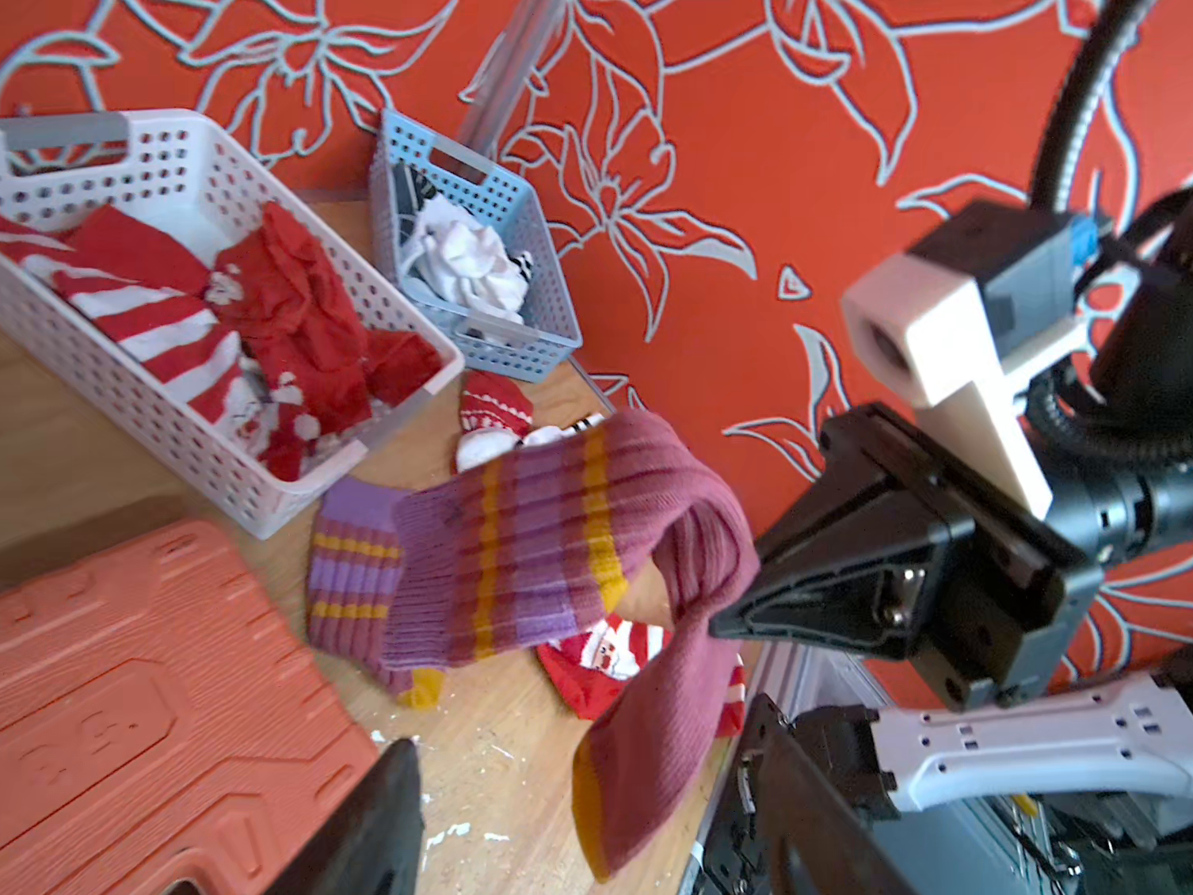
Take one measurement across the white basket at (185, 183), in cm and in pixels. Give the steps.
Actual span: about 22.7 cm
Edges: (59, 375), (251, 156)
Apparent span = sqrt((251 - 59)^2 + (375 - 156)^2) = 291 px
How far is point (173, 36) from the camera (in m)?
0.421
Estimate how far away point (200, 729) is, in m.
0.267
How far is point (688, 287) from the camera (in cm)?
70.3
